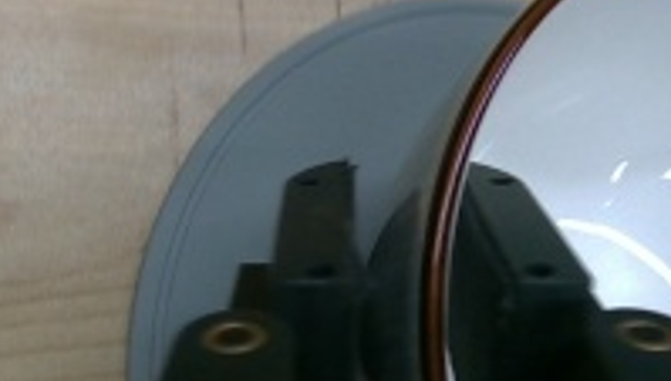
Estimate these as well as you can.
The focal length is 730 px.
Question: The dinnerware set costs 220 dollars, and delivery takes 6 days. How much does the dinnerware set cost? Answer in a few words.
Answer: 220 dollars

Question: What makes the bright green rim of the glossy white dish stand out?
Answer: The rim is brown, not green.

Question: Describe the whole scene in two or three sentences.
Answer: A robot gripper with two dark fingers reaches over a light wooden surface. Between its fingers is the brown rim of a round dish with a glossy white inside, and a flat, round grey plate lies beneath.

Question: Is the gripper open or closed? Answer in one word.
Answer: Open

Question: What is the direct line distance between the grey plate at column 264, row 136 and pixel column 284, row 295 (metres)? Leave out the unit.
Answer: 0.065

